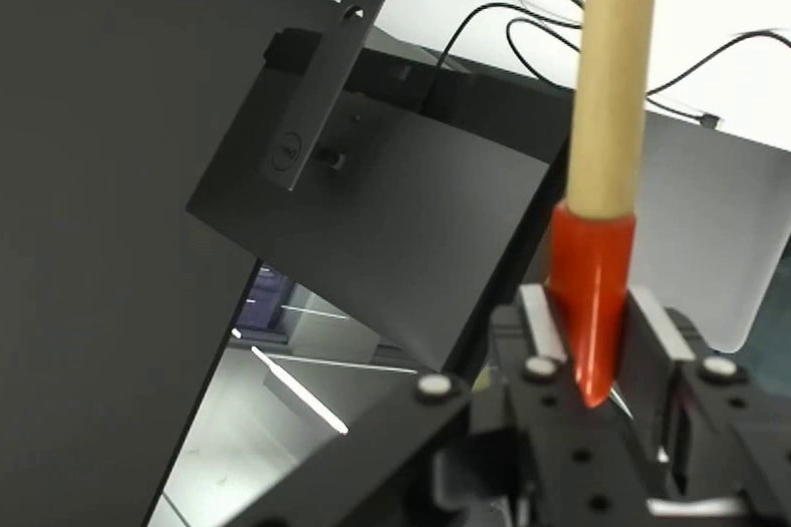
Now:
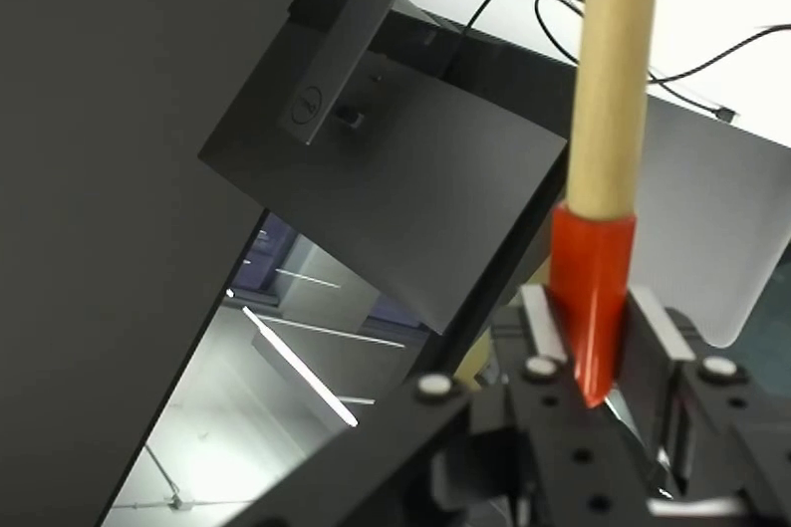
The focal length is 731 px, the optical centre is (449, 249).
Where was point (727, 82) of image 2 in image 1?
[708, 89]
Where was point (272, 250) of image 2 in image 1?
[278, 286]
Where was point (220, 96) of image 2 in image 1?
[206, 143]
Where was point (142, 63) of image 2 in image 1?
[126, 118]
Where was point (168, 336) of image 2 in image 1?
[174, 387]
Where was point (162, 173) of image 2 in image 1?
[155, 226]
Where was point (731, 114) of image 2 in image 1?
[715, 119]
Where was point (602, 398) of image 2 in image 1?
moved
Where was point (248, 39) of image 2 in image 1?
[229, 85]
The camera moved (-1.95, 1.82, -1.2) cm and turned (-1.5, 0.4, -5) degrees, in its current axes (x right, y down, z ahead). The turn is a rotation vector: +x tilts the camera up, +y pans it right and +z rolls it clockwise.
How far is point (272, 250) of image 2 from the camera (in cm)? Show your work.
Match in image 1: (278, 286)
Lens distortion: small
Without the rotation = (278, 286) rotated by (1.5, -0.4, 5) degrees = (271, 252)
Disparity in y = 252 - 250 = 2 px, too small to triangulate
Depth ≈ 543.4 cm
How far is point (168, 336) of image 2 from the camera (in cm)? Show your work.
Match in image 1: (174, 387)
Lens distortion: small
Without the rotation = (174, 387) rotated by (1.5, -0.4, 5) degrees = (159, 343)
Disparity in x = 159 - 168 = -9 px, too small to triangulate
Depth ≈ 208.8 cm
